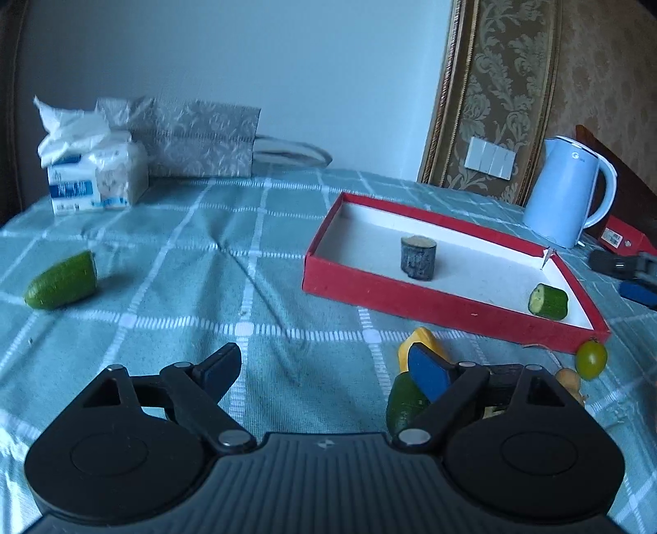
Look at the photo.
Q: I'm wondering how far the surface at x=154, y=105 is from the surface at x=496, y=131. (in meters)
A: 0.825
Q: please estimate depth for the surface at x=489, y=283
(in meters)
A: 0.313
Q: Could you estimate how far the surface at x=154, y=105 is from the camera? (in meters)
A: 0.379
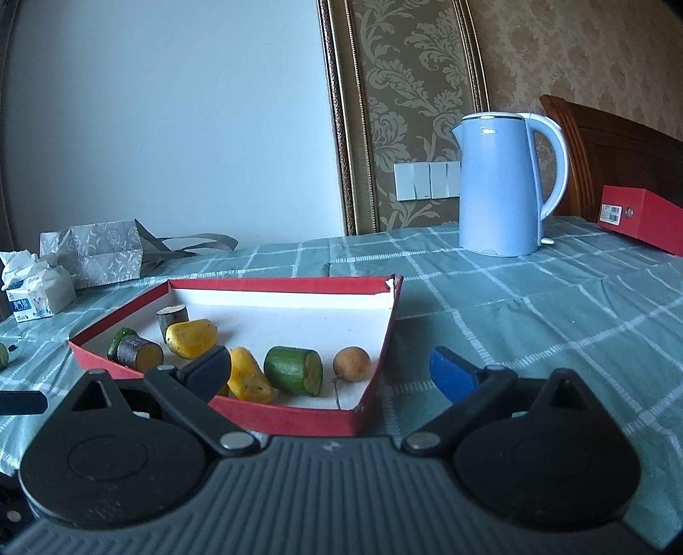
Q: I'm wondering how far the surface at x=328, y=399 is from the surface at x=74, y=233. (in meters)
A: 0.633
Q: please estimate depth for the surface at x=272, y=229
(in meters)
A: 0.800
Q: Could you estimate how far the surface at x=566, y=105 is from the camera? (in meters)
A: 0.667
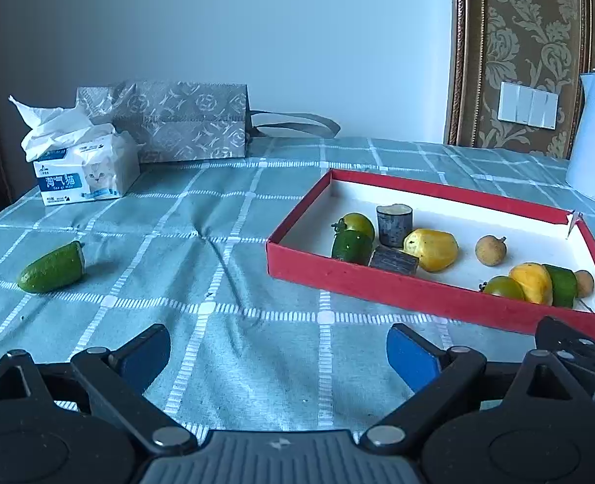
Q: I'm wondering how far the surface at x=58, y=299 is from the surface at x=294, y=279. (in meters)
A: 0.211
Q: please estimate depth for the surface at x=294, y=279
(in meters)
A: 0.303
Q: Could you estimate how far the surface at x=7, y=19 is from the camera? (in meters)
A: 0.640
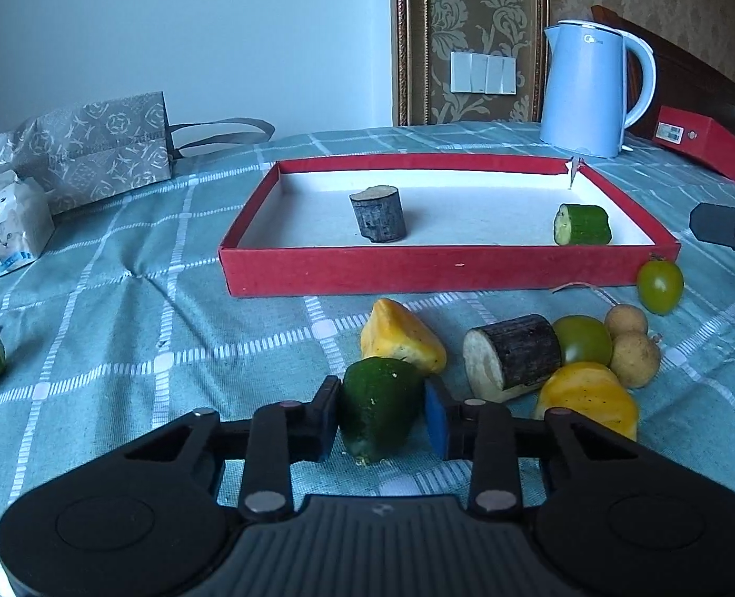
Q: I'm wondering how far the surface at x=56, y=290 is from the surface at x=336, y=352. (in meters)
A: 0.248
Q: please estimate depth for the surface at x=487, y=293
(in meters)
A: 0.236
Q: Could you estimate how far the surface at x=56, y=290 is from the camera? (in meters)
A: 0.250
